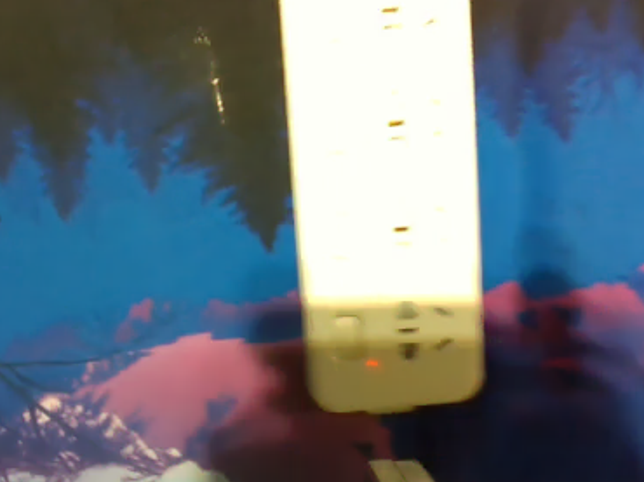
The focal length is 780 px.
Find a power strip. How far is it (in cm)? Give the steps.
Position in the image: (378, 33)
Endpoints: (294, 199), (478, 189)
Size in the image = √((478 - 294)² + (199 - 189)²) = 184 px
True size ≈ 7.3 cm
Depth = focal length · true size / size in the image = 780 · 7.3 / 184 = 30.9 cm
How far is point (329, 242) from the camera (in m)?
0.319
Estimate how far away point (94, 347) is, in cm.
35.3
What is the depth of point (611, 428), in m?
0.362
